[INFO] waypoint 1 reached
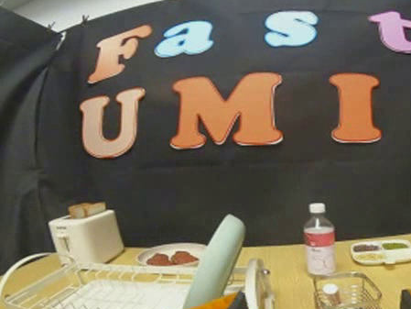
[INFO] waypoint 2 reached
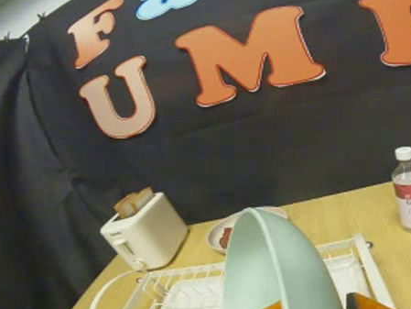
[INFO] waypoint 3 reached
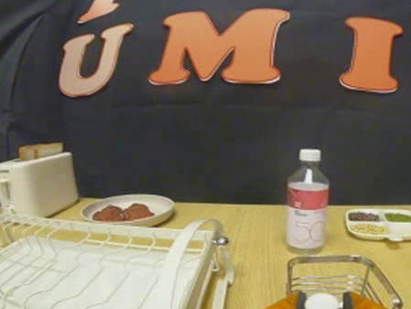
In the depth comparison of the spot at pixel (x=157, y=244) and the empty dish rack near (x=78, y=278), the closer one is the empty dish rack near (x=78, y=278).
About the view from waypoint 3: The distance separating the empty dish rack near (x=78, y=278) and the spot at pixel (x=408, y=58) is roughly 82.2 cm.
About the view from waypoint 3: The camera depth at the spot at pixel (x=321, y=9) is 62.5 cm.
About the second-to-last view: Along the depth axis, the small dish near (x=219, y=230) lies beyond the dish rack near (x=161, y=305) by 19.4 cm.
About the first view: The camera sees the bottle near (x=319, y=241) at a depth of 49.5 cm.
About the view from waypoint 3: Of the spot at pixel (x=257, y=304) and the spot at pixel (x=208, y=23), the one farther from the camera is the spot at pixel (x=208, y=23).
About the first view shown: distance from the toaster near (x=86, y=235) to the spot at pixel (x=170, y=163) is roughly 35.3 cm
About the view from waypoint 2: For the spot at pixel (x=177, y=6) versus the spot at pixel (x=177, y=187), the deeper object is the spot at pixel (x=177, y=187).
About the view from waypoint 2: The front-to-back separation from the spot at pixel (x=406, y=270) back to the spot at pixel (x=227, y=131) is 44.6 cm.
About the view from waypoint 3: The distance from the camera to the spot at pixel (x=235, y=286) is 32.3 cm.
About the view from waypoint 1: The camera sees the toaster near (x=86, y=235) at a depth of 67.2 cm.
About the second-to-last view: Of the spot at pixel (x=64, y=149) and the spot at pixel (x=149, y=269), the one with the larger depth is the spot at pixel (x=64, y=149).
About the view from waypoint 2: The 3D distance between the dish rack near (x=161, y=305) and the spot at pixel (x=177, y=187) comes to 44.2 cm.
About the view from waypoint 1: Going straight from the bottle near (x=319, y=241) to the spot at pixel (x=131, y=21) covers 106.6 cm.
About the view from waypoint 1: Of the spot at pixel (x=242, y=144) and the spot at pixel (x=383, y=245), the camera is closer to the spot at pixel (x=383, y=245).
